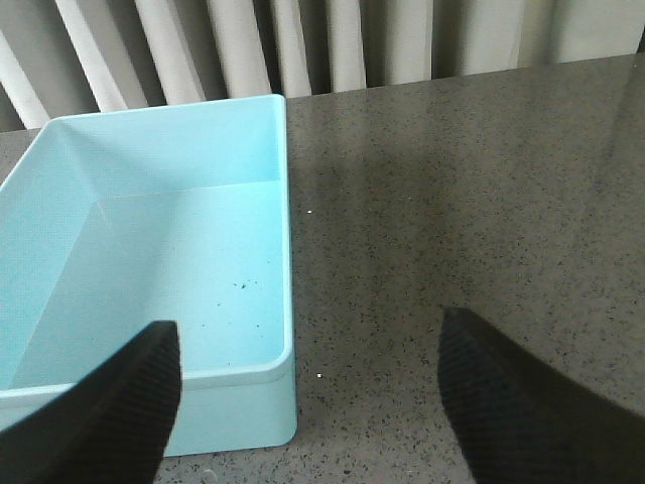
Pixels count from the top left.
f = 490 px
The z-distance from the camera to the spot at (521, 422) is 78 mm.
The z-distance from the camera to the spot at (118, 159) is 524 mm.
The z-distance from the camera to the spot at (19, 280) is 411 mm.
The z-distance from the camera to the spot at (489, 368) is 89 mm.
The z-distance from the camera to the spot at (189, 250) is 481 mm.
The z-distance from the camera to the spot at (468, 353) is 97 mm.
